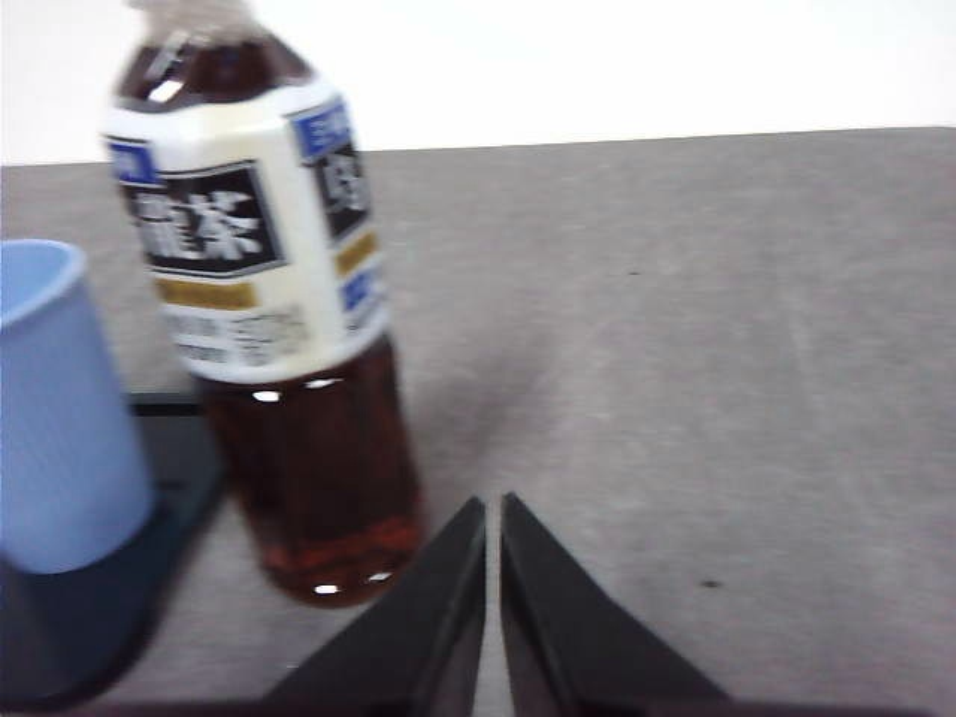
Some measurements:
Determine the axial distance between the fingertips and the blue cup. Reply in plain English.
In the gripper's forward direction, the gap from the tips to the blue cup measures 0.098 meters.
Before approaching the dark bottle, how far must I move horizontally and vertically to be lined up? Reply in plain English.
Lining up the fingers on the dark bottle means moving them 0.060 meters left and 0.023 meters up.
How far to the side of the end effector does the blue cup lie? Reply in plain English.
The arm's lateral step to align the jaws with the blue cup is 0.144 meters left.
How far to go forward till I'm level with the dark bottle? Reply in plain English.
The remaining forward travel before the fingers are even with the dark bottle is 0.078 meters.
